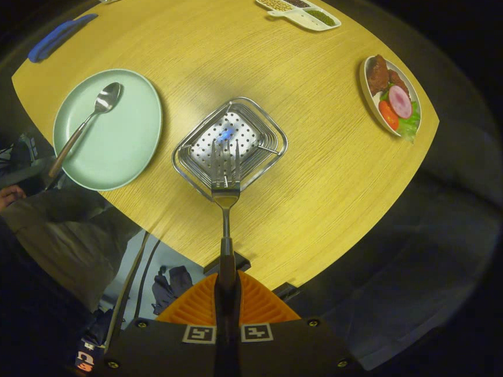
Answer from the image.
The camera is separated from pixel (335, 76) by 23.8 centimetres.
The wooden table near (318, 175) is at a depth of 28.9 centimetres.
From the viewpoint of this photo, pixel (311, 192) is 29.3 centimetres away.
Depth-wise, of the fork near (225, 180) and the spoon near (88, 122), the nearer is the fork.
